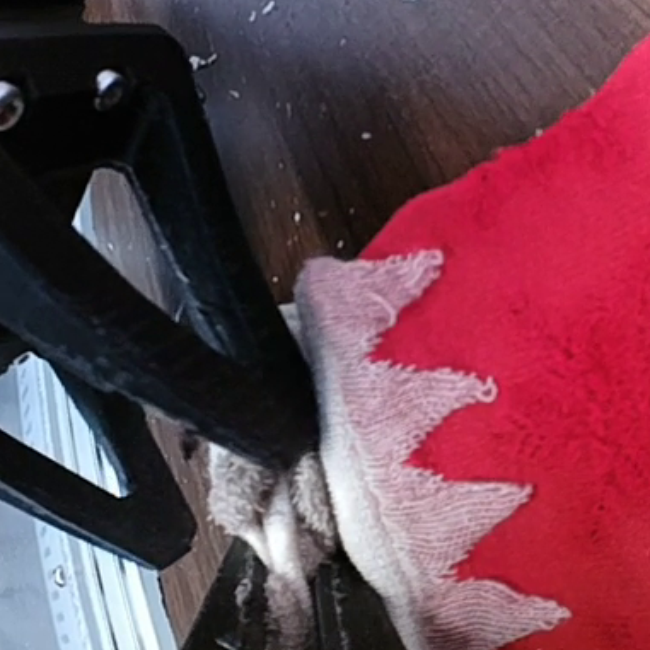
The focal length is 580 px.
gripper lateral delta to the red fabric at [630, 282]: Right by 3.5cm
